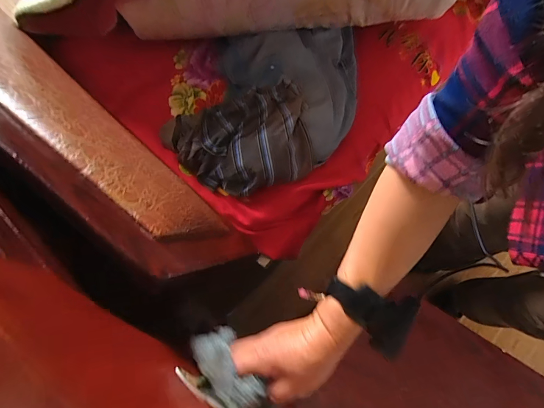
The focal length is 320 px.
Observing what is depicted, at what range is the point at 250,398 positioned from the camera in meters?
0.318

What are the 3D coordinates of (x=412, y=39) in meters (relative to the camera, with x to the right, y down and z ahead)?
(0.342, -0.399, 0.762)

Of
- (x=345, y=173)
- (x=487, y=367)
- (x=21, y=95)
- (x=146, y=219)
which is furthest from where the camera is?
(x=345, y=173)

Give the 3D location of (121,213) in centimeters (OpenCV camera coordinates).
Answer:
(-17.4, 1.1, 37.1)

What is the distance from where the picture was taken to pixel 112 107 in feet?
2.654

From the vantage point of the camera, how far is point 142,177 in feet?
1.414

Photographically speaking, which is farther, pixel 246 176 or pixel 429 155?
pixel 246 176

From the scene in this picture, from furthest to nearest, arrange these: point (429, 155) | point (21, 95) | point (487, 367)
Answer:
point (487, 367) → point (21, 95) → point (429, 155)

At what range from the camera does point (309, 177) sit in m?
0.658

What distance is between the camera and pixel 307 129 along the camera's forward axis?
65.3 cm

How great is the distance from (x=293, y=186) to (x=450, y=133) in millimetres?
390

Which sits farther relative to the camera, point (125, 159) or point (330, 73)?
point (330, 73)

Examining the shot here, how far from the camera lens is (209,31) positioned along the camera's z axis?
2.377ft

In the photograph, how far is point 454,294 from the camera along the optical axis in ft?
2.893

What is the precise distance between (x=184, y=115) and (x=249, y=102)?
15.5 centimetres

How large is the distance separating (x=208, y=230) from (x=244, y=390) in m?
0.228

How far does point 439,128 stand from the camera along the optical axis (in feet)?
0.886

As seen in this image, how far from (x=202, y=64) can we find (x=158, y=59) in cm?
11.4

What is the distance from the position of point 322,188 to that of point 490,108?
42.9 centimetres

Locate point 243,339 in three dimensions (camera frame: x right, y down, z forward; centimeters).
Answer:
(-3.3, 15.6, 36.4)

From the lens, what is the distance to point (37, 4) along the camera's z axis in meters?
0.704

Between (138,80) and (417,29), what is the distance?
0.696 m
